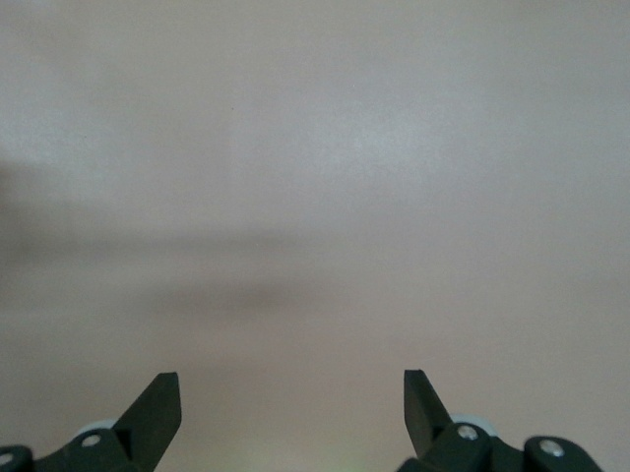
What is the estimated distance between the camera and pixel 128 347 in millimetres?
645

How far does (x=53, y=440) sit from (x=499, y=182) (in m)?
0.883

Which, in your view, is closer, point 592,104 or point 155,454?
point 155,454

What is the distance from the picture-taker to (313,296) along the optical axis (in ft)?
2.097

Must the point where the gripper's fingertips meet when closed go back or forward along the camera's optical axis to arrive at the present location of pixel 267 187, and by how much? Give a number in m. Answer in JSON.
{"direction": "forward", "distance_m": 0.452}

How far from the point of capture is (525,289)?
2.107ft

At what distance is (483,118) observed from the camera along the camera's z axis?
602mm

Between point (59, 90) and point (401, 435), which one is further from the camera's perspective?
point (401, 435)

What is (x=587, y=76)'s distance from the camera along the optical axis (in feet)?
1.950

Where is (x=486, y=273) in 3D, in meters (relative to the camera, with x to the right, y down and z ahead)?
(0.284, 0.061, 0.637)

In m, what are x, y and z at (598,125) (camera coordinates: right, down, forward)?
(0.451, -0.180, 0.605)

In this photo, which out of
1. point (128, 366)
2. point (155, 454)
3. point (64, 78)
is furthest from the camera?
point (128, 366)

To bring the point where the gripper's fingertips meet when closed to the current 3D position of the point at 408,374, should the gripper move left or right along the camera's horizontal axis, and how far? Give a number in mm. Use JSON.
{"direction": "right", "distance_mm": 45}

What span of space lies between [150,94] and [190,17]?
0.437ft

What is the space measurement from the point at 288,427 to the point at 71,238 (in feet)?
1.600

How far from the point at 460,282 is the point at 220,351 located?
0.422 meters

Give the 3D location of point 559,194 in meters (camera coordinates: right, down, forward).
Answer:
(0.397, -0.071, 0.620)

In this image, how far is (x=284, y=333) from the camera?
0.646 metres

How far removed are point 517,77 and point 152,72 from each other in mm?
572

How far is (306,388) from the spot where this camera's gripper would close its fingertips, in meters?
0.535

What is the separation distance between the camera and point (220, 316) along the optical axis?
0.639 m

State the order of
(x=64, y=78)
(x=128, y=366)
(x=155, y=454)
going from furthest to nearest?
(x=128, y=366) → (x=64, y=78) → (x=155, y=454)

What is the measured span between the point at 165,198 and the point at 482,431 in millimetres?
599

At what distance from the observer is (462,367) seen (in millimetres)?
662

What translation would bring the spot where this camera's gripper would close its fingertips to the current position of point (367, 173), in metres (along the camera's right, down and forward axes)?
(0.091, -0.163, 0.450)

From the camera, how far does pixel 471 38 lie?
0.584m

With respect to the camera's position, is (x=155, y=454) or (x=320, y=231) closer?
(x=155, y=454)
